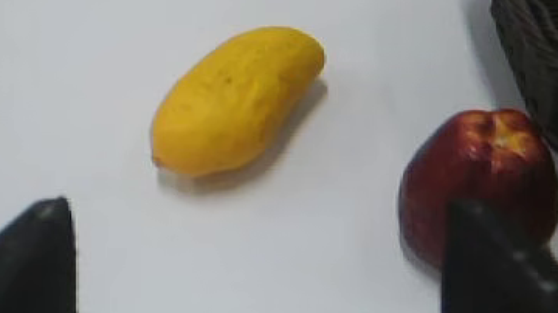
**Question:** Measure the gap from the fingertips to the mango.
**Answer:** 297 millimeters.

